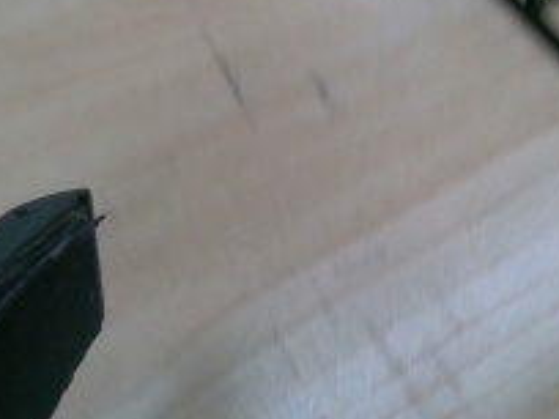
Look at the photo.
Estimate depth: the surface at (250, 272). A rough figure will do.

about 0.14 m

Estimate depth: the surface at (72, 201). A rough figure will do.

about 0.09 m

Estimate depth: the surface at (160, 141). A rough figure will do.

about 0.16 m

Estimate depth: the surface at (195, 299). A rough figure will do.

about 0.14 m

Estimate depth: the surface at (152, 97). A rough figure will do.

about 0.17 m

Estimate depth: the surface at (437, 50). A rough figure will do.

about 0.16 m

